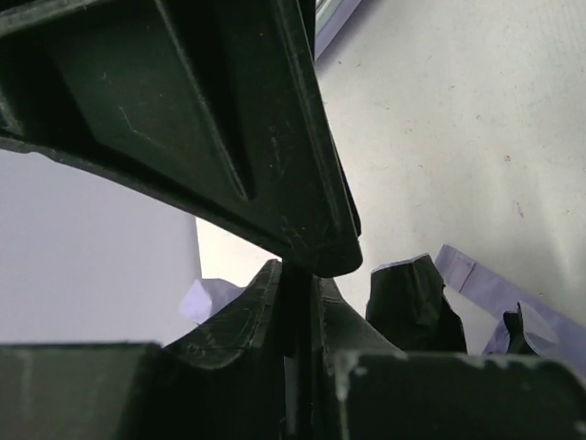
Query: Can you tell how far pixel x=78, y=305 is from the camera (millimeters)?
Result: 567 mm
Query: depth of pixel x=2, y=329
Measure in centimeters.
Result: 50.7 cm
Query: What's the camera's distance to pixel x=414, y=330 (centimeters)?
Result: 19.3 cm
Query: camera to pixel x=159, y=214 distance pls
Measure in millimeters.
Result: 681 mm
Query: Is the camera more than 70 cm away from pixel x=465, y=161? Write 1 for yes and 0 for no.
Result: 0
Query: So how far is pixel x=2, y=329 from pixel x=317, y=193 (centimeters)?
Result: 56.0 cm
